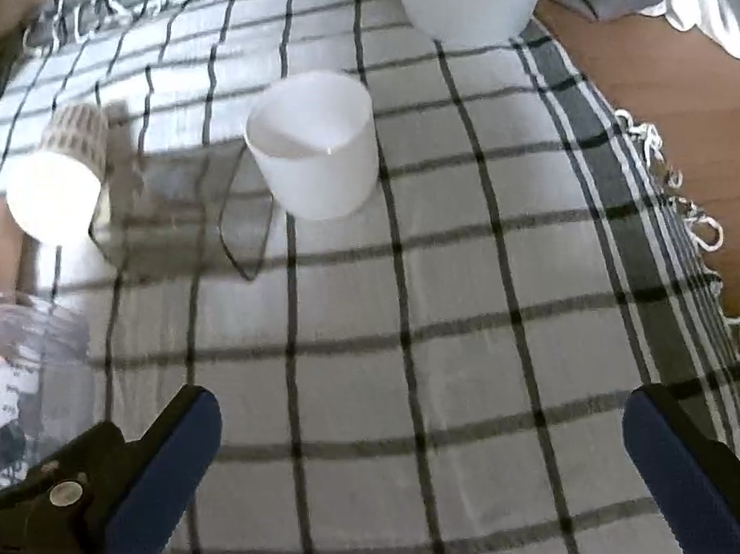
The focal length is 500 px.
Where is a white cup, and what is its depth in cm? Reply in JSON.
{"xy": [308, 131], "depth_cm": 25.7}
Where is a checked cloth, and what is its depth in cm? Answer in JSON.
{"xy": [424, 530], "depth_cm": 19.8}
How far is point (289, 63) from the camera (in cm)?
36.8
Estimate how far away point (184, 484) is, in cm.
8.6
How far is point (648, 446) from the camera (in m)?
0.091
